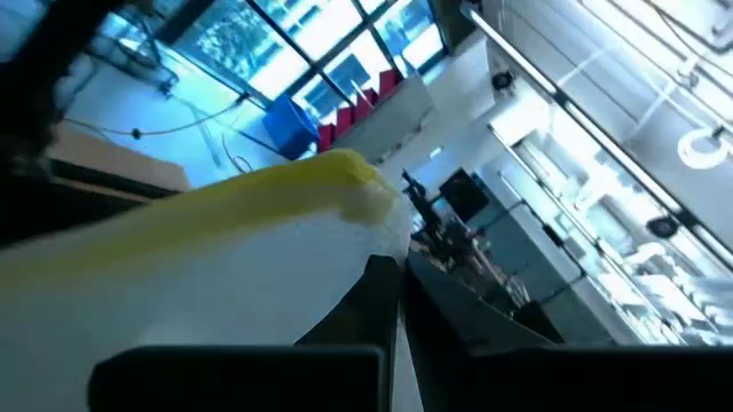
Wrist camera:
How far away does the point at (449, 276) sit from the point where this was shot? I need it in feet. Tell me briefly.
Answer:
0.3 feet.
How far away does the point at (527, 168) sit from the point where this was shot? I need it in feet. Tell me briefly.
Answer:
16.6 feet.
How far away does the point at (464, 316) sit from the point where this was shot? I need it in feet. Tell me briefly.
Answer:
0.2 feet.
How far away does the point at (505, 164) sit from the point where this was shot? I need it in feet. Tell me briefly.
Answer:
17.0 feet.
